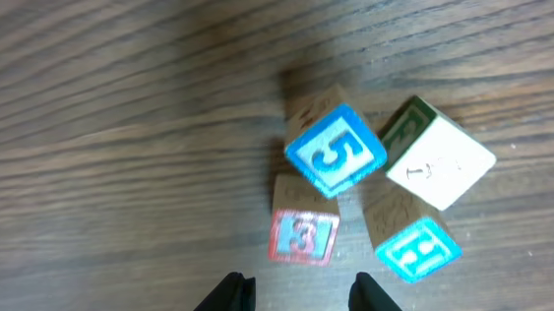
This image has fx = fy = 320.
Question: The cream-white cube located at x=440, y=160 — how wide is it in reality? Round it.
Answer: 4 centimeters

